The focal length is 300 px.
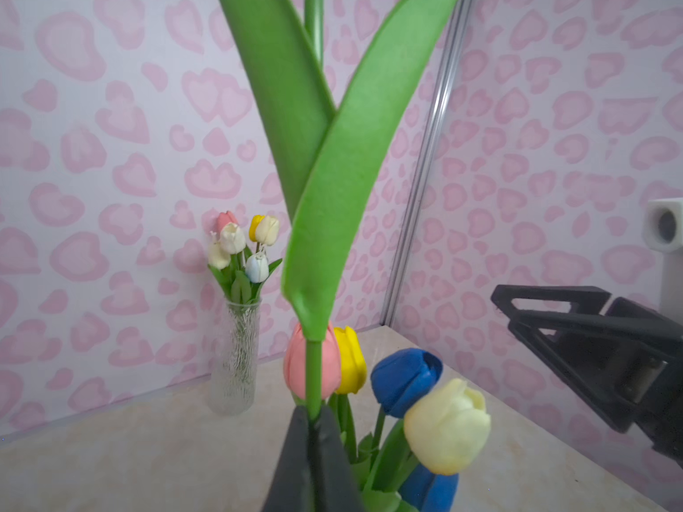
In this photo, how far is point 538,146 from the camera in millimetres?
726

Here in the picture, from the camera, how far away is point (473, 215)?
829mm

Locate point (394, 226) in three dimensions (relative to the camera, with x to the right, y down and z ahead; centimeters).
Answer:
(15.3, -8.2, 91.2)

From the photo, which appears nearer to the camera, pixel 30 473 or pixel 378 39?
pixel 378 39

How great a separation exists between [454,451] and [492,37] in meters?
0.918

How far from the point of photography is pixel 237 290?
1.480 ft

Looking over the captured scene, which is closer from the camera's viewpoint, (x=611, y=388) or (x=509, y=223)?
(x=611, y=388)

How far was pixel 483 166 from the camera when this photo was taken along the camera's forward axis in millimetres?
807

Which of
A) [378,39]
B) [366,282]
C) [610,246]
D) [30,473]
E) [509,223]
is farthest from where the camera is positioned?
[366,282]

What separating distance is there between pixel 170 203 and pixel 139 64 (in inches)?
7.54

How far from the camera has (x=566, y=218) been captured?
27.54 inches

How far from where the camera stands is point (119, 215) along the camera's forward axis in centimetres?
42.4

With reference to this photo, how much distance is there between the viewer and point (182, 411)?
0.496 meters

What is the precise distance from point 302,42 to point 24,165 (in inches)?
19.20

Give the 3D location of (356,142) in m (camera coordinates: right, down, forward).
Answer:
(0.003, -0.027, 0.076)

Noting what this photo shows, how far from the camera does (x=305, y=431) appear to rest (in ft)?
0.263

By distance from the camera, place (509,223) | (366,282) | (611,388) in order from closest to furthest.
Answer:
(611,388) < (509,223) < (366,282)

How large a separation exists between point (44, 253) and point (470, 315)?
35.86 inches

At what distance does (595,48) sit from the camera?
0.653 metres

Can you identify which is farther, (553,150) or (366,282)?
(366,282)

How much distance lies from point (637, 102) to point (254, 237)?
0.749 meters

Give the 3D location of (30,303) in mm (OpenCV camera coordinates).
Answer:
(-442, 63, 377)

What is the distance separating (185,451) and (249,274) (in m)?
0.275
